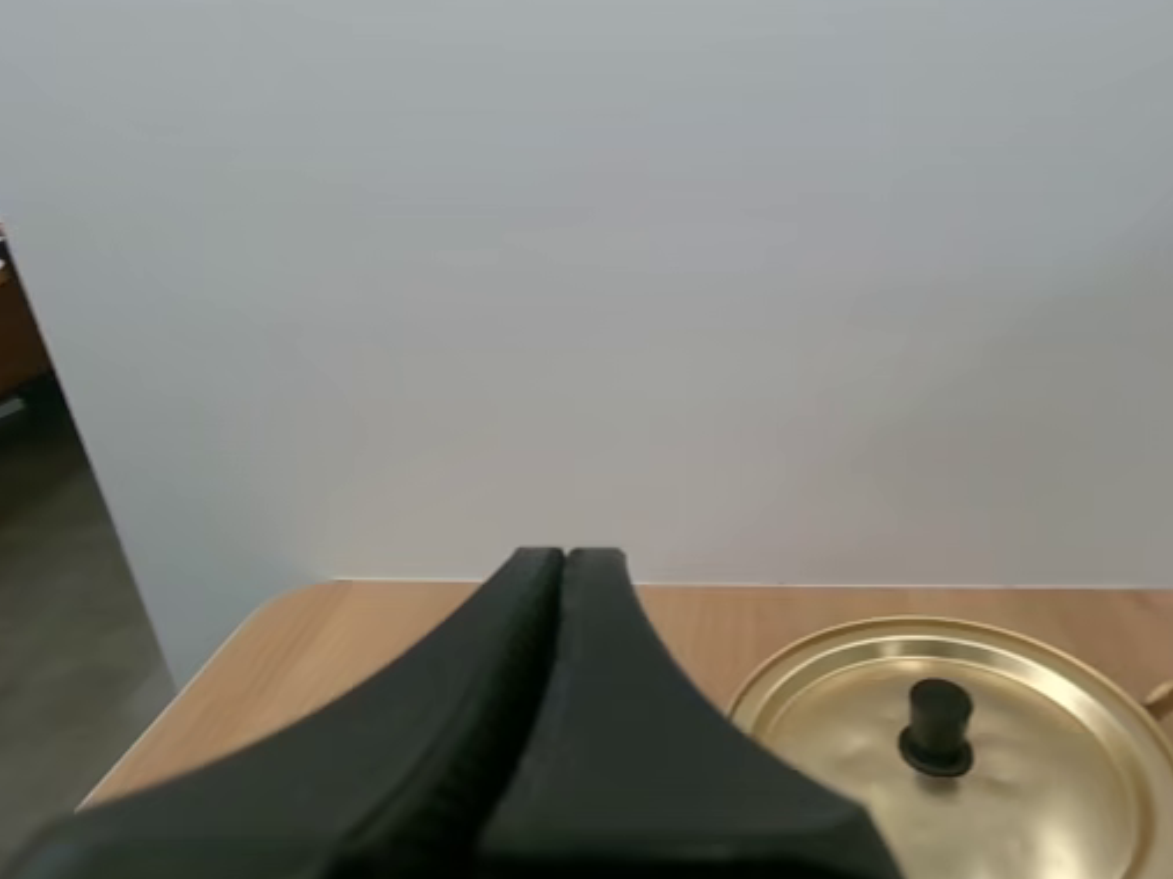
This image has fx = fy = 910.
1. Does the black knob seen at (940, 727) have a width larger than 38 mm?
No
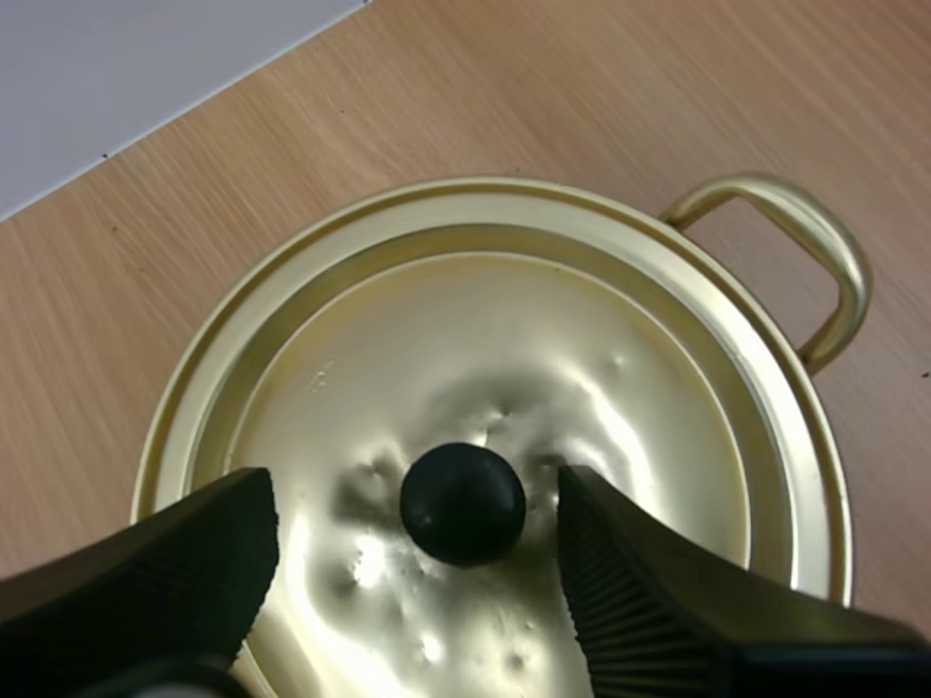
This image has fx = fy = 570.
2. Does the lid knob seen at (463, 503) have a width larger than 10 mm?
Yes
